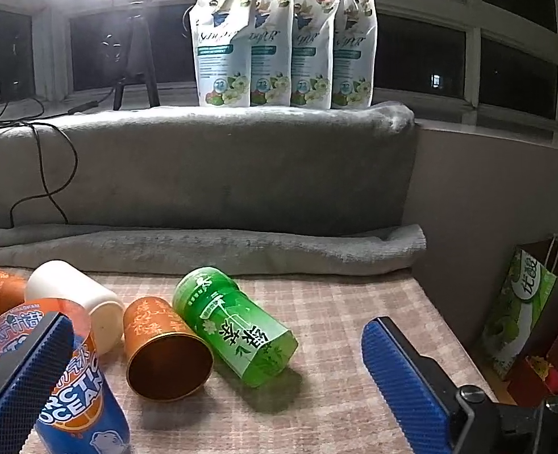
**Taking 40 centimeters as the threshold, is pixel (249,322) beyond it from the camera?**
no

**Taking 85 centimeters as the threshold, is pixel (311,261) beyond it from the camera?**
no

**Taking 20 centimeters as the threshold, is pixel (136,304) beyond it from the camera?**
yes

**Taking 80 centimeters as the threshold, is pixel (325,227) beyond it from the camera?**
no

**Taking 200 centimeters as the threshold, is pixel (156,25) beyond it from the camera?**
no

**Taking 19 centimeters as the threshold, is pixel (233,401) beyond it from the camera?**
yes

